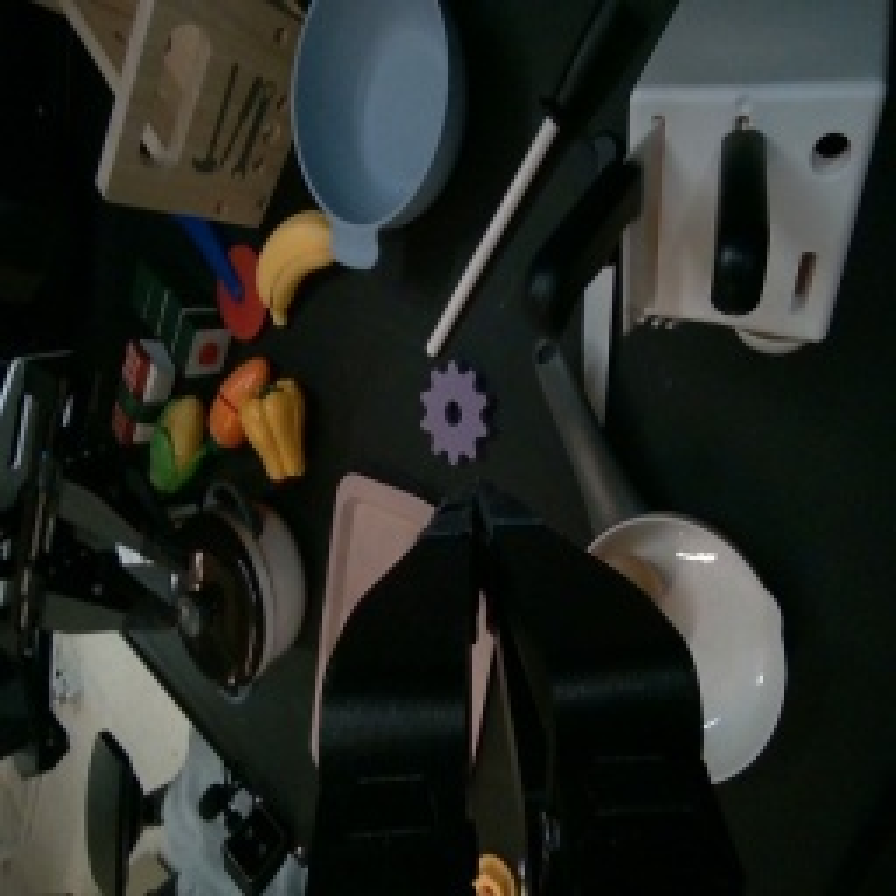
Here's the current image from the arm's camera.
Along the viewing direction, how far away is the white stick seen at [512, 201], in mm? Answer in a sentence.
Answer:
The distance from the camera to the white stick seen at [512, 201] is 328 mm.
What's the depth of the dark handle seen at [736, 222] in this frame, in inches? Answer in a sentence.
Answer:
Looking through the camera, the dark handle seen at [736, 222] is about 5.4 in away.
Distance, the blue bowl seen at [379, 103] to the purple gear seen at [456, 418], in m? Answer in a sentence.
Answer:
The direct distance between the blue bowl seen at [379, 103] and the purple gear seen at [456, 418] works out to 0.165 m.
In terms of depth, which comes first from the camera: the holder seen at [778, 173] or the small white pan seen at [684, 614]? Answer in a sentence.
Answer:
From the camera's viewpoint, the closer of the holder seen at [778, 173] and the small white pan seen at [684, 614] is the holder.
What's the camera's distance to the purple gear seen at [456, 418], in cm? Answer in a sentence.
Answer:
Relative to the camera, the purple gear seen at [456, 418] sits at a depth of 37.4 cm.
